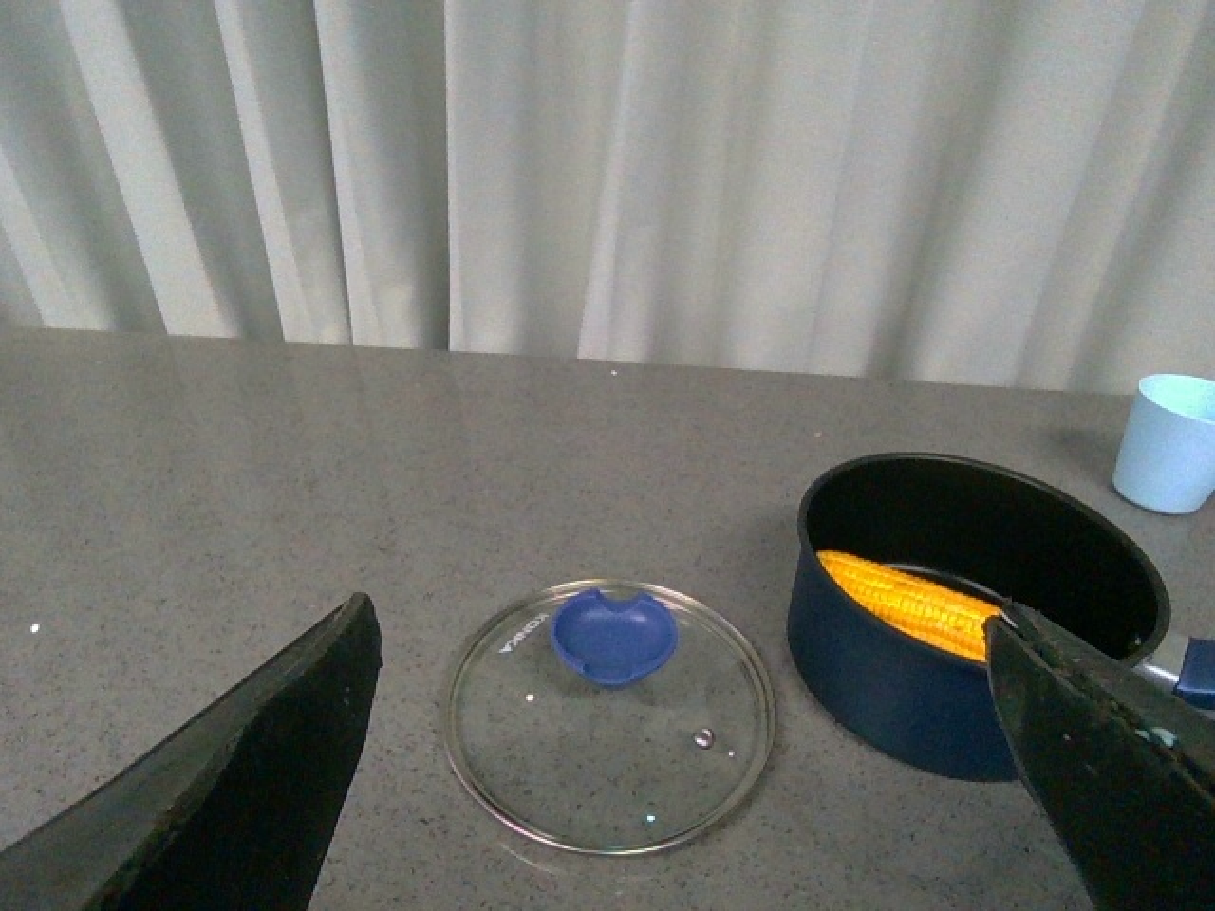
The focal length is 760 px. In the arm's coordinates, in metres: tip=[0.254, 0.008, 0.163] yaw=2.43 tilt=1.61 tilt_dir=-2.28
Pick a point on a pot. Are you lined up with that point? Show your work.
Pot: pixel (912, 686)
Where the gripper would land if lowered straight down: below the image
Gap right in the image: about 0.133 m
Gap up in the image: about 0.172 m
Image right, in the arm's axes = (cos(yaw), sin(yaw)) = (cos(2.43), sin(2.43)) = (-0.757, 0.653)
Image up, in the arm's axes = (-sin(yaw), cos(yaw)) = (-0.653, -0.757)
Move = gap right * image right + gap up * image up = 0.133 * (-0.757, 0.653) + 0.172 * (-0.653, -0.757) = (-0.213, -0.043) m
Goal = tip + move = (0.254, 0.008) + (-0.213, -0.043) = (0.041, -0.035) m
Length of the move = sqrt((-0.213)^2 + (-0.043)^2) = 0.217 m
Lined up (within 0.02 m)? 0.217 >= 0.02, so no
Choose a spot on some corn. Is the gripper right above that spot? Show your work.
Corn: pixel (910, 600)
Where the gripper would land if lowered straight down: below the image
Gap right in the image: about 0.145 m
Gap up in the image: about 0.218 m
Image right, in the arm's axes = (cos(yaw), sin(yaw)) = (cos(2.43), sin(2.43)) = (-0.757, 0.653)
Image up, in the arm's axes = (-sin(yaw), cos(yaw)) = (-0.653, -0.757)
Move = gap right * image right + gap up * image up = 0.145 * (-0.757, 0.653) + 0.218 * (-0.653, -0.757) = (-0.252, -0.070) m
Goal = tip + move = (0.254, 0.008) + (-0.252, -0.070) = (0.002, -0.062) m
Length of the move = sqrt((-0.252)^2 + (-0.070)^2) = 0.262 m
Lined up (within 0.02 m)? 0.262 >= 0.02, so no
